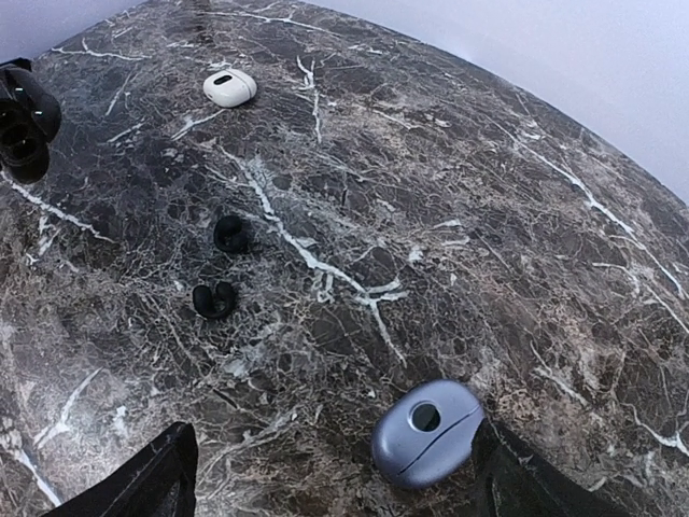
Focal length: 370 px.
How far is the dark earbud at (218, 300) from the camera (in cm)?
21.9
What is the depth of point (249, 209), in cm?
26.2
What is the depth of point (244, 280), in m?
0.231
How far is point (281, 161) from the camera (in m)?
0.291
